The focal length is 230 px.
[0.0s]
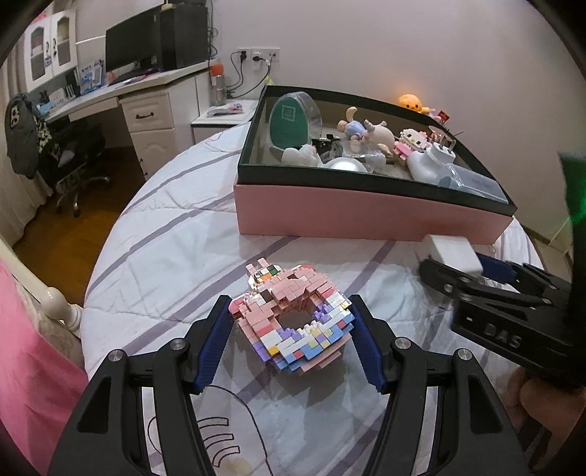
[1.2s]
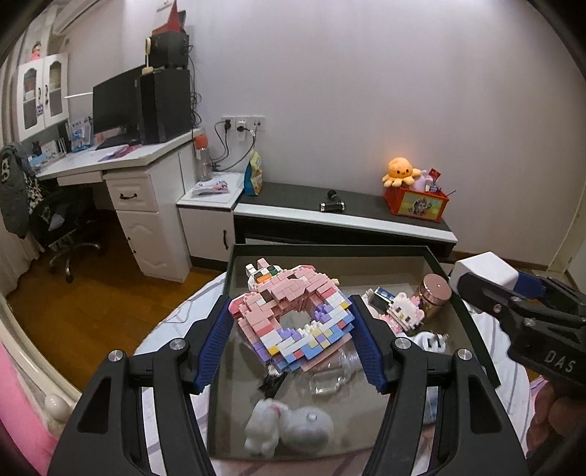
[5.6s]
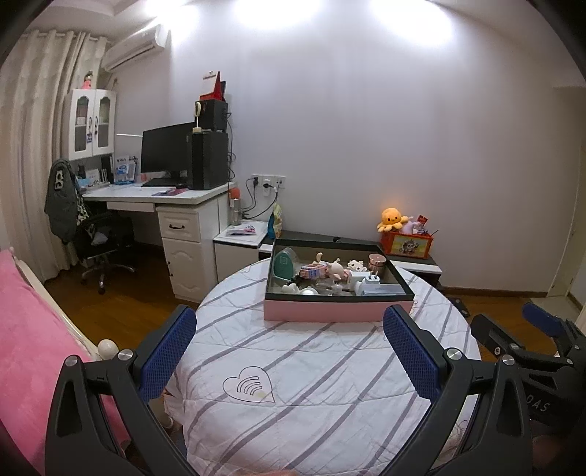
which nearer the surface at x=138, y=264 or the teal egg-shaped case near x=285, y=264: teal egg-shaped case near x=285, y=264
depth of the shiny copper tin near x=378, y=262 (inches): 19.5
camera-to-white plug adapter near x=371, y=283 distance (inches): 15.4
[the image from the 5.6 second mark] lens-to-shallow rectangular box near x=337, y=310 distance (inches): 14.6
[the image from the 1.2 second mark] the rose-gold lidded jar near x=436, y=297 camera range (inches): 8.6
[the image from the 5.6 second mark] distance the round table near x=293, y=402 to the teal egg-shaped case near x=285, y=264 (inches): 11.7
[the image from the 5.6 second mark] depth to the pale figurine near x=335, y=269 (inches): 19.3
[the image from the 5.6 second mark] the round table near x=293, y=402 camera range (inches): 9.1
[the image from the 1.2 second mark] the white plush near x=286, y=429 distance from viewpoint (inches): 4.9
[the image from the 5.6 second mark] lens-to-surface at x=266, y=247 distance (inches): 54.6
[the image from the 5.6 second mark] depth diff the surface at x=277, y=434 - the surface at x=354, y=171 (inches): -48.9
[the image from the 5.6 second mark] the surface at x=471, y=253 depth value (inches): 56.9
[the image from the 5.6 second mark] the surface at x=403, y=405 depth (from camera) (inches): 8.4
